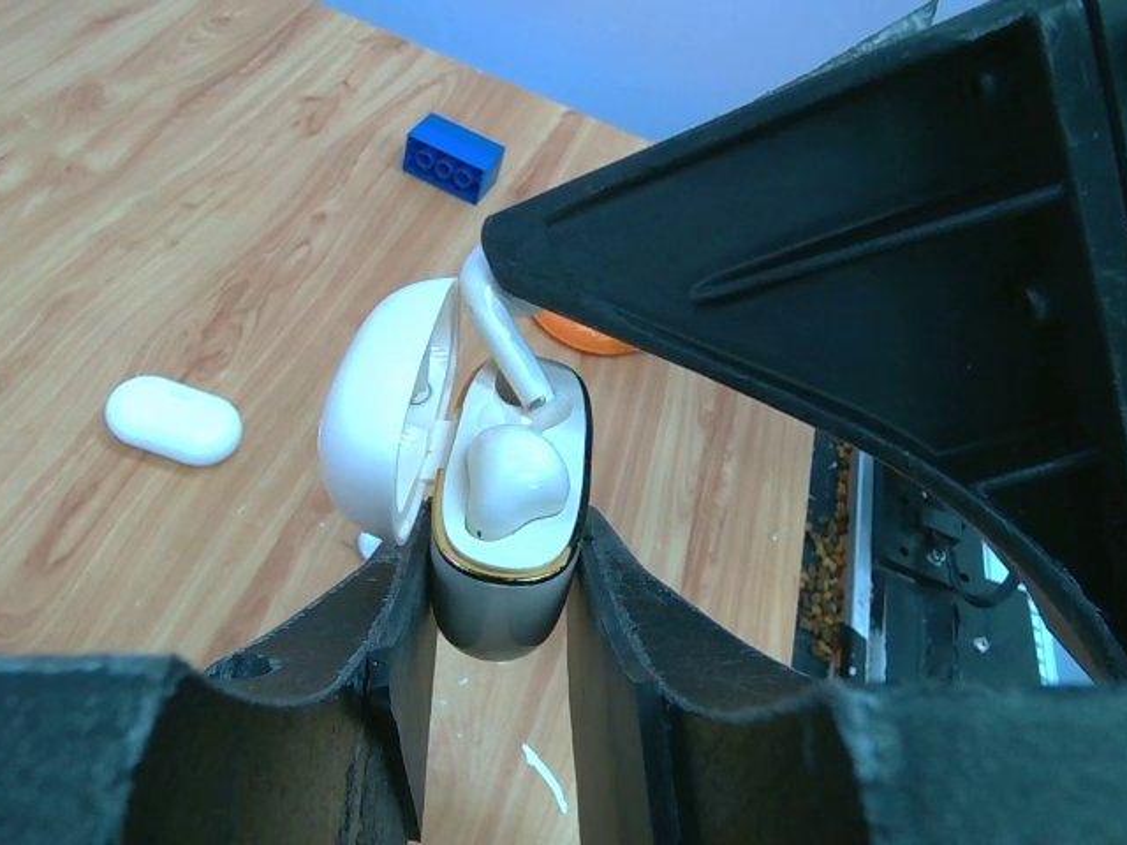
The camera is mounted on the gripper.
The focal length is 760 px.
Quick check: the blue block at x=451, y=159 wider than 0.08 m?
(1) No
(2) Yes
1
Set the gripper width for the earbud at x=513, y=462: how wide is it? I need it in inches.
0.6 in.
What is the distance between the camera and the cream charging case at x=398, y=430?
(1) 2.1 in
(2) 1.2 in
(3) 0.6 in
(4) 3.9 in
4
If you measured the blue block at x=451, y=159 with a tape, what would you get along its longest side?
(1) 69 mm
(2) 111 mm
1
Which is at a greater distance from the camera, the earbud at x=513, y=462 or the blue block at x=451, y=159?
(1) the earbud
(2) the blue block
2
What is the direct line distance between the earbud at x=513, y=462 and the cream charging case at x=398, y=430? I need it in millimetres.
17 mm.
